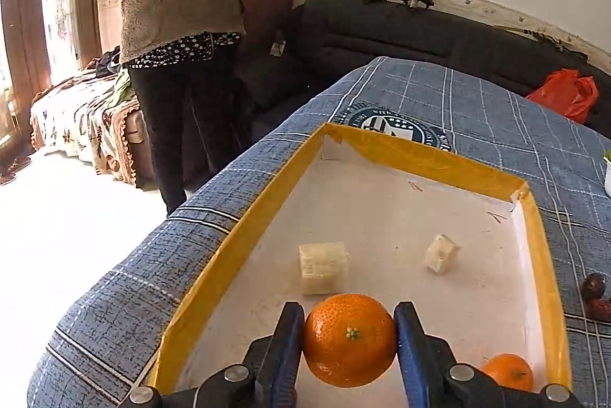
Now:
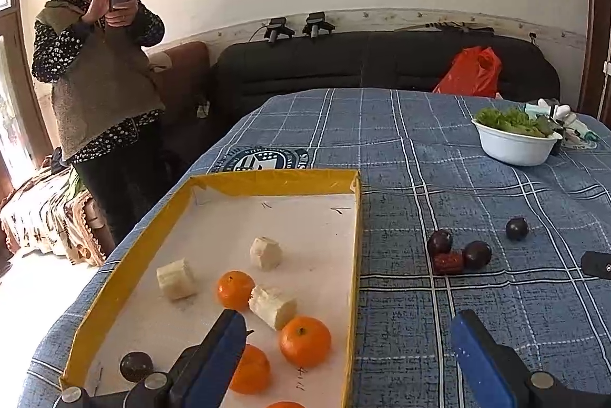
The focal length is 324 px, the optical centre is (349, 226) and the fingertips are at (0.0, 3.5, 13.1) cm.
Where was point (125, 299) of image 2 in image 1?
[235, 274]
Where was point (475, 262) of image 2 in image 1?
out of view
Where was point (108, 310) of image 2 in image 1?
[216, 290]
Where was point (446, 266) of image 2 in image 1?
[602, 312]
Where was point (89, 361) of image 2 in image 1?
[184, 358]
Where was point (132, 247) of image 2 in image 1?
[254, 201]
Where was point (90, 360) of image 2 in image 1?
[186, 357]
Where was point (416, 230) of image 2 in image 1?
[568, 264]
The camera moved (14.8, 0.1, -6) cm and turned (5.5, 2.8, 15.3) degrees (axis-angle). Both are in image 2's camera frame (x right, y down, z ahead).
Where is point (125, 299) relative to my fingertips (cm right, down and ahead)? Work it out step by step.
Match in image 1: (235, 274)
Lens distortion: too large to triangulate
Estimated depth ≈ 26.2 cm
Right of the camera ≈ -22.4 cm
Down from the camera ≈ 7.3 cm
From the fingertips = (right, down, depth) - fingertips = (-22.4, 7.3, 26.2) - (0.0, 3.5, 13.1) = (-22.4, 3.8, 13.1) cm
Between the fingers? no
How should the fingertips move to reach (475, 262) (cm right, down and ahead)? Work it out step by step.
Match in image 1: out of view, so can't triangulate
Estimated depth ≈ 29.0 cm
Right of the camera ≈ 11.9 cm
Down from the camera ≈ 3.4 cm
From the fingertips = (right, down, depth) - fingertips = (11.9, 3.4, 29.0) - (0.0, 3.5, 13.1) = (11.9, -0.1, 15.9) cm
Between the fingers? no
